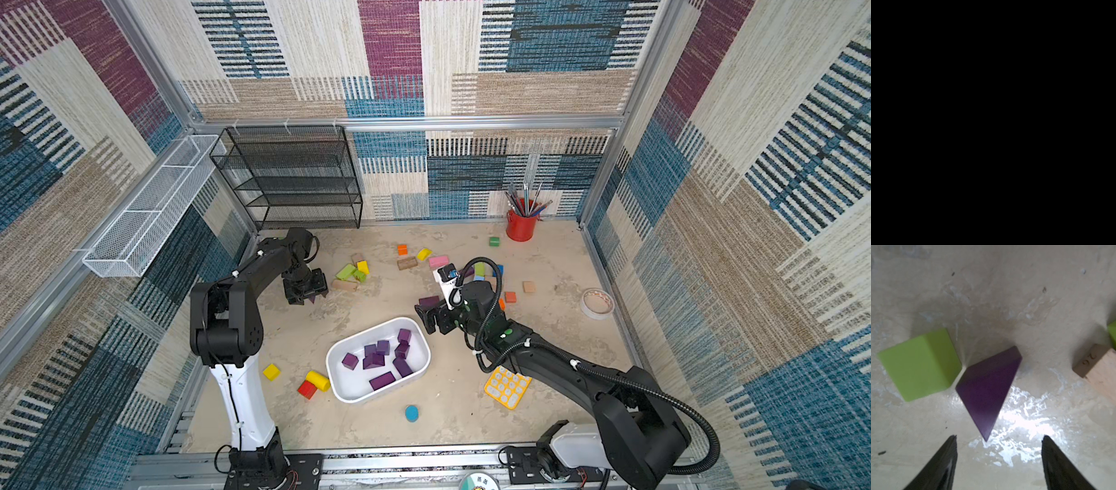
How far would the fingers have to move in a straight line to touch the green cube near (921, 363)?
approx. 6.9 centimeters
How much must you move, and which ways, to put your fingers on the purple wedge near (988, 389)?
0.7 centimeters left, 4.1 centimeters up and 0.1 centimeters forward
